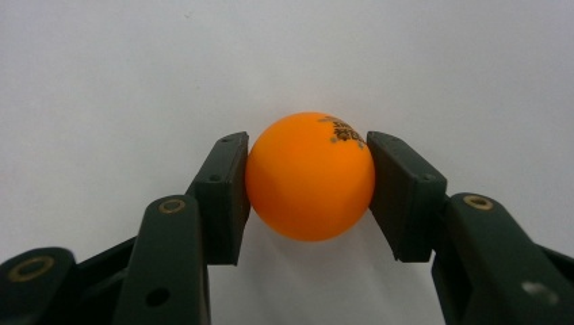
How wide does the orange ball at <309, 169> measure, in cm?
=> Around 3.9 cm, I'd say.
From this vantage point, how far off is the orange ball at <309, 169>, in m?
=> It's about 0.083 m away.
